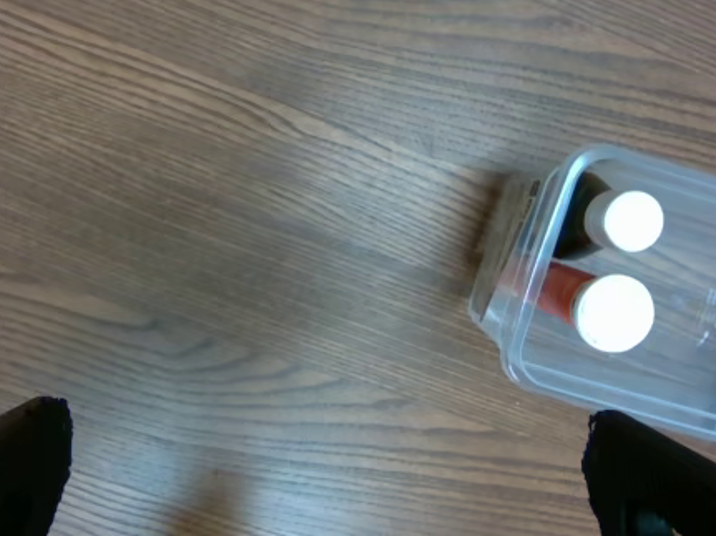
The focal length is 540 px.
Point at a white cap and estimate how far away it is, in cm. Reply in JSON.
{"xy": [613, 312], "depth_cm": 23.0}
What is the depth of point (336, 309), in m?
0.368
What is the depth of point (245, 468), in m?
0.374
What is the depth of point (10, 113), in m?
0.339
